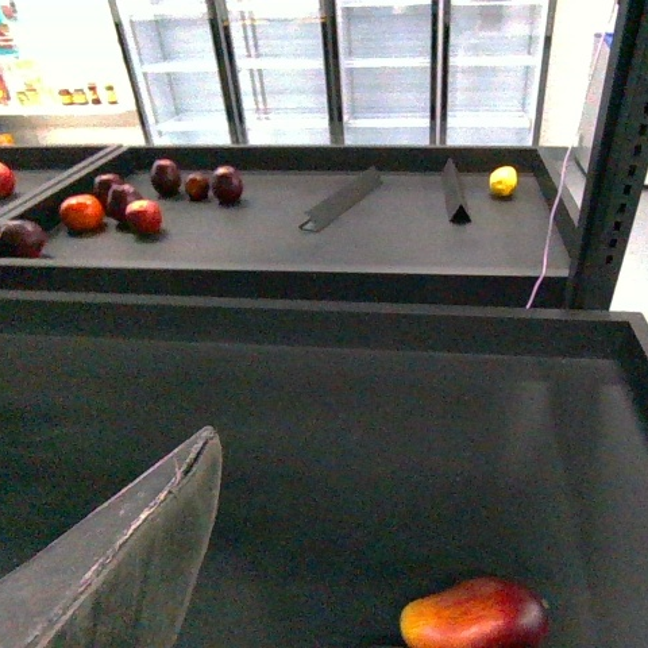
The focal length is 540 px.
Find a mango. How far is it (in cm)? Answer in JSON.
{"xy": [477, 614], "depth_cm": 43.6}
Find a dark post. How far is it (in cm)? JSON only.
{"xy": [633, 150], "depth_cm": 65.1}
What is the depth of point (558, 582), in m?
0.496
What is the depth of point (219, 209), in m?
1.283
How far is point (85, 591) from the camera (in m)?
0.063
